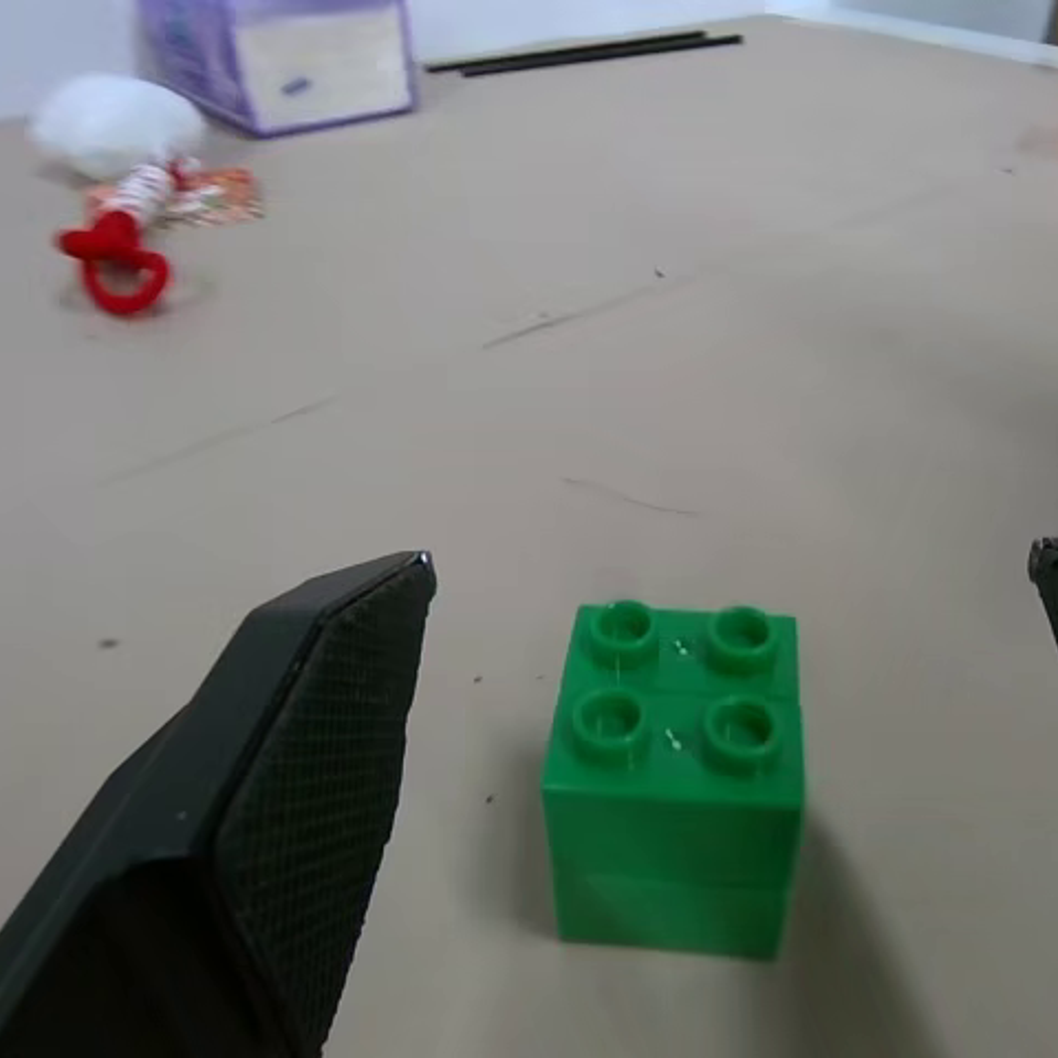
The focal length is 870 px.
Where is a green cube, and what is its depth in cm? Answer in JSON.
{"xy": [675, 772], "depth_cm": 10.7}
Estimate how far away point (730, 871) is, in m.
0.112
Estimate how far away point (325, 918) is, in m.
0.069
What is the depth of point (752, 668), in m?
0.117
